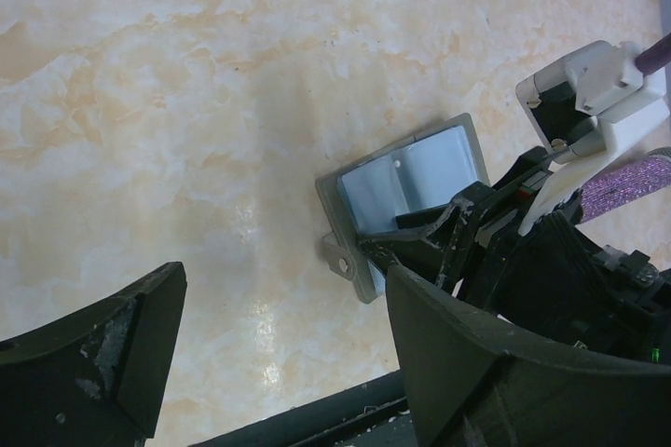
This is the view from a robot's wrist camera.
(1) Lateral offset, tool tip to the purple glitter cylinder in cm?
Solution: right: 35.1 cm
(2) What's the approach distance from the fingertips to the purple glitter cylinder in cm?
Solution: 21.9 cm
